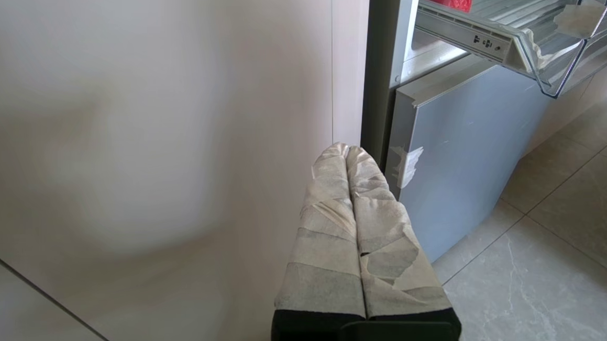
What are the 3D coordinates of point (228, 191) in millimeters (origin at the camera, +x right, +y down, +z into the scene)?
(-109, 30, 506)

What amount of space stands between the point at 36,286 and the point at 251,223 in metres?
0.284

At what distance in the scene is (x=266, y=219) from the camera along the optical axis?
60.2cm

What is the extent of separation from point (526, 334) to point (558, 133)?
0.997m

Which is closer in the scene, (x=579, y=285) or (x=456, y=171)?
(x=456, y=171)

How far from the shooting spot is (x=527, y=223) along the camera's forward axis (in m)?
1.263

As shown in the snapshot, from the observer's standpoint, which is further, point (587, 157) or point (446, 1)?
point (587, 157)

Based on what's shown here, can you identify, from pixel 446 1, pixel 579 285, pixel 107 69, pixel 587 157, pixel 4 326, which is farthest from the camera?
pixel 587 157

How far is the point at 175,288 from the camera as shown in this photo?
1.850 ft

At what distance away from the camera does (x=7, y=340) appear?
432mm

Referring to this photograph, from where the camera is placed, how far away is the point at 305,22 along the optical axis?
421 millimetres

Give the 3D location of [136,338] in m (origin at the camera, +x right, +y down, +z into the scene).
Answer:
(-0.278, 0.281, 0.581)

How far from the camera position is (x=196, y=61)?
368 mm

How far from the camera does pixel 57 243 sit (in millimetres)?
396

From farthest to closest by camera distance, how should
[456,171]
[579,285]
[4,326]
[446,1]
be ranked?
[579,285] > [456,171] > [446,1] > [4,326]

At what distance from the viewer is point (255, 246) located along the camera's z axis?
2.055 ft

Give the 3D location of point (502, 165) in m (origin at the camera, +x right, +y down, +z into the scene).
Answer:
(0.577, -0.016, 0.979)

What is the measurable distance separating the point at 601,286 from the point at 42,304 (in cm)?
147.4

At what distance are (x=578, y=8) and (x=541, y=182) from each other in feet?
4.063

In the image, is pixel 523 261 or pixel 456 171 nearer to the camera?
pixel 456 171

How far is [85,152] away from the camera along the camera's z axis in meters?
0.356

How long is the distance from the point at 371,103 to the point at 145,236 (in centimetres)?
41.0

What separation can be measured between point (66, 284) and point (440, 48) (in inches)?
25.74
